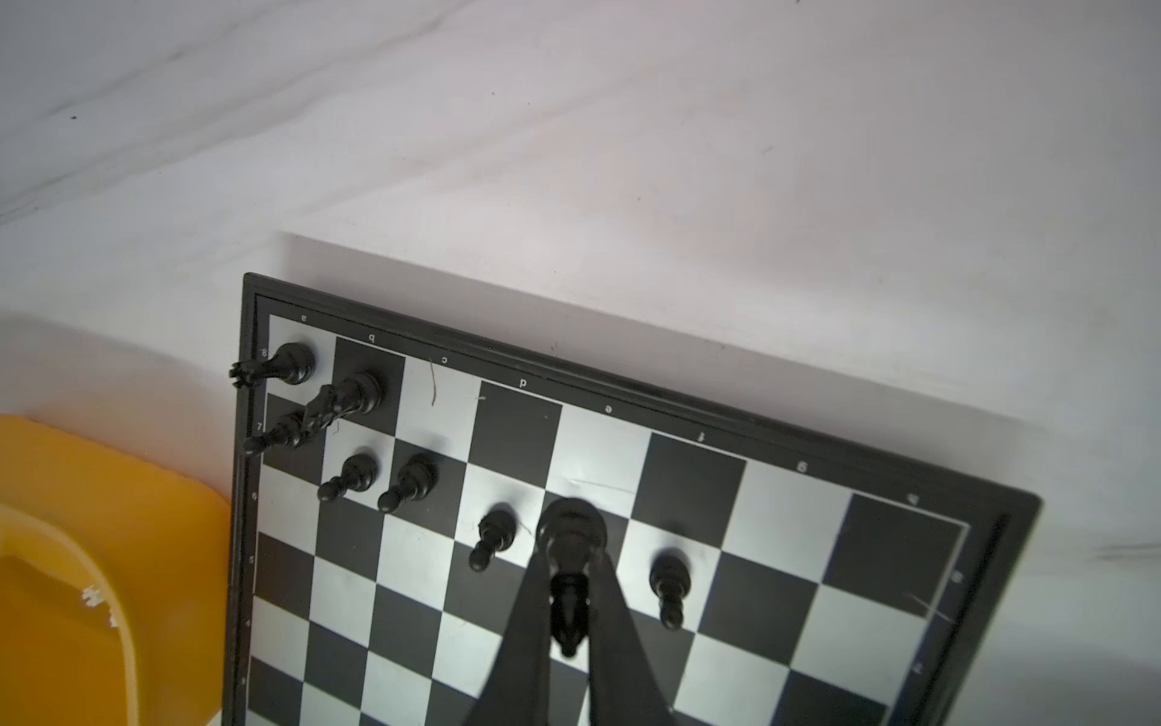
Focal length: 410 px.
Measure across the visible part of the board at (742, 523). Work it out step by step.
Real size: about 32.7 cm
Endpoints: (233, 499), (1026, 537)
Size in pixels = sqrt((1026 - 233)^2 + (537 - 499)^2) = 794 px
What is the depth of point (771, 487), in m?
0.148
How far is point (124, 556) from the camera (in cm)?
18.2
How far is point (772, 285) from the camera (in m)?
0.158
